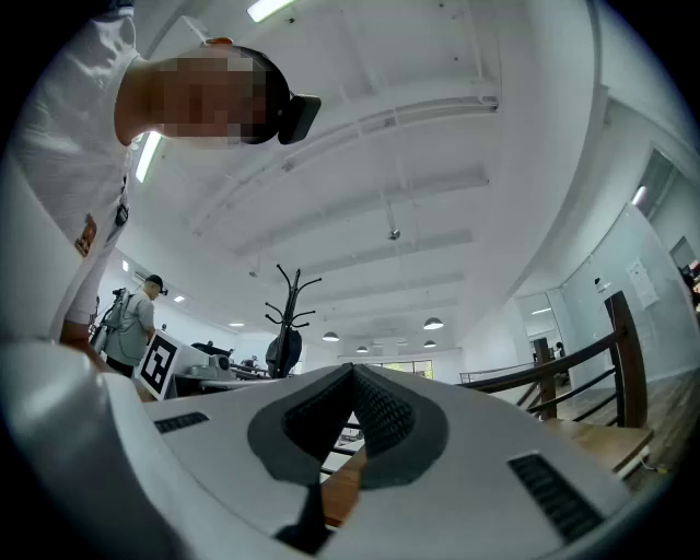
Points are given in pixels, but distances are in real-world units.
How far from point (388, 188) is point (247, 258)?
13.053 feet

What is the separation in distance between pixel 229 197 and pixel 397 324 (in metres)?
7.221

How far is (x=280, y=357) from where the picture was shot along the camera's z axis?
88.6 cm

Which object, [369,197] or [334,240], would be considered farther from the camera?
[334,240]

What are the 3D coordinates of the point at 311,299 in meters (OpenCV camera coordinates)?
(-1.522, 0.568, 6.046)

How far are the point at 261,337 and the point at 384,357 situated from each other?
5.608 m

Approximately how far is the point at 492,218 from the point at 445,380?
23.371 ft

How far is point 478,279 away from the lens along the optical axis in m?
3.729

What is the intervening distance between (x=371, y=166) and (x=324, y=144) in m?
0.810

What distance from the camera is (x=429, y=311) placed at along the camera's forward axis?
6.126m

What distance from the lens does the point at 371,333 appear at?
765.0 centimetres

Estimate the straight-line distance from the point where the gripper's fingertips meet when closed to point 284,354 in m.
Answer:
0.945

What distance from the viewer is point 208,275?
4592mm

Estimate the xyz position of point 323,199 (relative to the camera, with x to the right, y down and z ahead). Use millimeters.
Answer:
(-545, -1601, 2907)

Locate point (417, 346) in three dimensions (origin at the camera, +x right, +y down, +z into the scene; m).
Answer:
(3.111, 2.968, 7.313)

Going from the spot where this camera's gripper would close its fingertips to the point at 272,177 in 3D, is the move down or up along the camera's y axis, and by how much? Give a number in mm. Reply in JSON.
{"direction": "up", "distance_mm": 1782}

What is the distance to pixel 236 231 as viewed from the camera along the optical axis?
11.022ft

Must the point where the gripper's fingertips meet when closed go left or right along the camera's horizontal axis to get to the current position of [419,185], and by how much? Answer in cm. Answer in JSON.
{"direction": "right", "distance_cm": 121.0}

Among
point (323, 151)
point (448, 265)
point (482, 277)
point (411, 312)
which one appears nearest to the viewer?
point (323, 151)

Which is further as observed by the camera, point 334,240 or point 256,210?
point 334,240

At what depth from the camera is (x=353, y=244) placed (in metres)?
3.942

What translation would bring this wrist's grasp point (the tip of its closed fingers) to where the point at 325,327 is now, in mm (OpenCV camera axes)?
(-1177, 1894, 7073)

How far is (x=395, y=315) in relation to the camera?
655.6 cm

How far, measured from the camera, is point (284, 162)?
207.1 centimetres

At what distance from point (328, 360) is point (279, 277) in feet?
14.188

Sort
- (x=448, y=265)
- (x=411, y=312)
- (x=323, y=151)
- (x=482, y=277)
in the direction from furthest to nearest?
(x=411, y=312) > (x=448, y=265) > (x=482, y=277) > (x=323, y=151)
